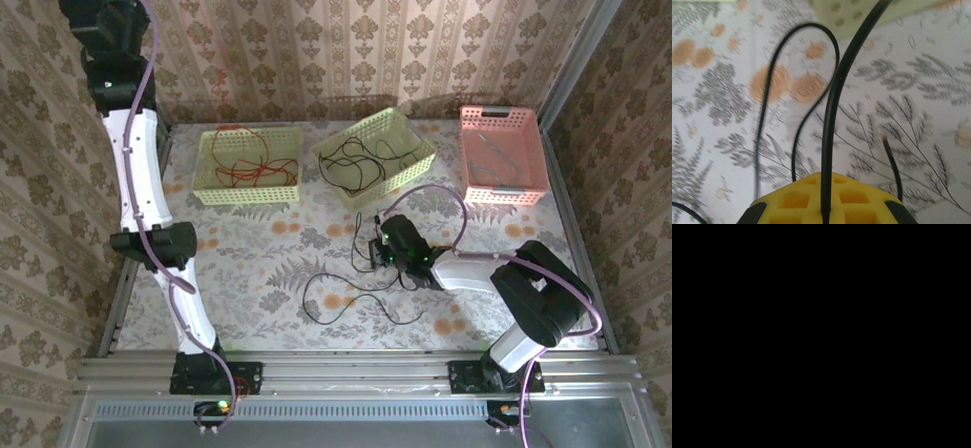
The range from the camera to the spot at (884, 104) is 138 mm.
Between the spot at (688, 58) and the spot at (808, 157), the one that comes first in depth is the spot at (808, 157).
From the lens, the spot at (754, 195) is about 143 mm away.
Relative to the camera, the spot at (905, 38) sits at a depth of 150 mm.
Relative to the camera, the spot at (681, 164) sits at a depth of 173 mm.
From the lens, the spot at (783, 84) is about 169 mm away.
